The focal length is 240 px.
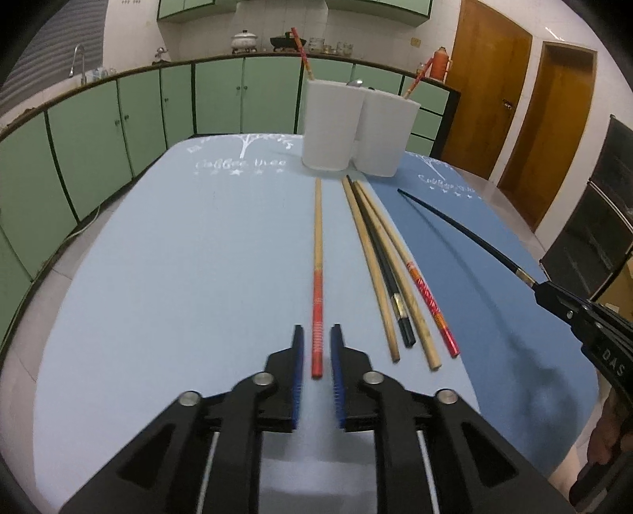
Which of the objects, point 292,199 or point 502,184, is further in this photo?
point 502,184

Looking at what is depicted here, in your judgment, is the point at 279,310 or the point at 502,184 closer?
the point at 279,310

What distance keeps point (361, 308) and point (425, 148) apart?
6.500 feet

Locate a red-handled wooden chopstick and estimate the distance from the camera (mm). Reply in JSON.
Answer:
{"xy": [317, 273], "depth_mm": 181}

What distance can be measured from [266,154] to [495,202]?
2.266m

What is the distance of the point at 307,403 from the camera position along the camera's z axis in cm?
12.0

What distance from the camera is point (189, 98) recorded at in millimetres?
1463

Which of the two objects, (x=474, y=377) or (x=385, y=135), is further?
(x=385, y=135)

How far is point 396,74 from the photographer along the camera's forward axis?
4.131ft

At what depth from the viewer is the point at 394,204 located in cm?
27.7

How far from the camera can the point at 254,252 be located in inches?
7.62

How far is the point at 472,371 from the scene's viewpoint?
13.9 centimetres

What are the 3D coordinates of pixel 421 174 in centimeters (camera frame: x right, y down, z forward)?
(18.0, -16.3, 36.8)

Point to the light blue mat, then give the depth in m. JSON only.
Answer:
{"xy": [166, 257], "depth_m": 0.178}

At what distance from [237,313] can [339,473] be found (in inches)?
4.61

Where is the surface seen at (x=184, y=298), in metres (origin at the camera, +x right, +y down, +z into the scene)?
(-0.094, 0.021, 0.155)

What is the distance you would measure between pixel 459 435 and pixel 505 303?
215 mm

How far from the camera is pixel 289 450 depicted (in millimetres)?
100

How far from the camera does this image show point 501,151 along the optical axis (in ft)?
6.151
